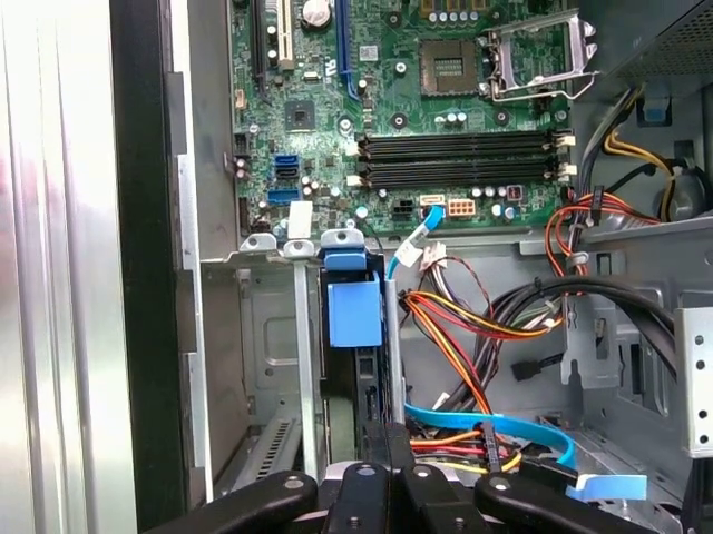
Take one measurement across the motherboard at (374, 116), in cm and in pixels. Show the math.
Physical size: about 25.0 cm
Edges: (234, 120), (568, 111)
Size in the image = sqrt((568 - 234)^2 + (120 - 111)^2) = 334 px
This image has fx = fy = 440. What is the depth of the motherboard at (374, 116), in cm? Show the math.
Distance = focal length * physical size / size in the image = 440 * 25.0 / 334 = 32.9 cm
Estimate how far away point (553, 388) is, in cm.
34.5
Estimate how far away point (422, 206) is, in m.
0.325
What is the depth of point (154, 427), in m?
0.166
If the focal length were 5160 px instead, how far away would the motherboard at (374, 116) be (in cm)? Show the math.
Distance = focal length * physical size / size in the image = 5160 * 25.0 / 334 = 386.2 cm
